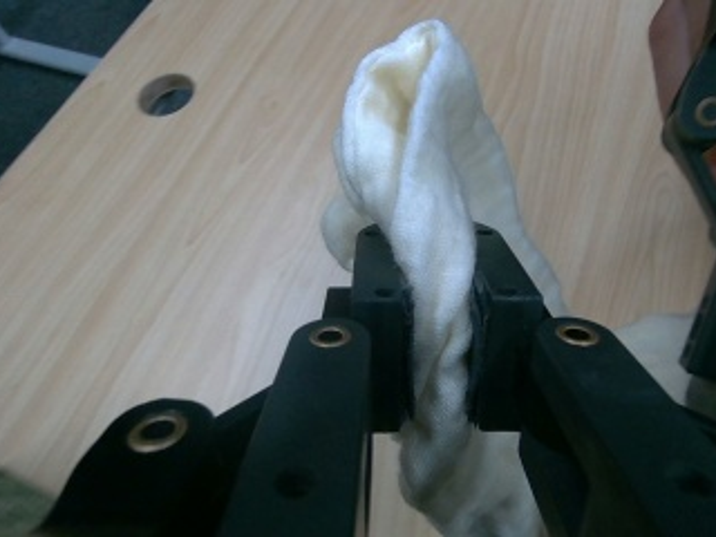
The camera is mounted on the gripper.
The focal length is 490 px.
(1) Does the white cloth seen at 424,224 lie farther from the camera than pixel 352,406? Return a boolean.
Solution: True
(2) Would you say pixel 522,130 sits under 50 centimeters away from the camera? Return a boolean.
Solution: True
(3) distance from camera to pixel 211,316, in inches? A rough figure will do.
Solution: Looks like 13 inches.
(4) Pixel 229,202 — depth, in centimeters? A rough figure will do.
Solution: Depth: 36 centimeters.
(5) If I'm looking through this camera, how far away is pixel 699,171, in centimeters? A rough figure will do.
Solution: Approximately 9 centimeters.
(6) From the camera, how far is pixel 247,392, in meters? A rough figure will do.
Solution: Estimated at 0.29 meters.
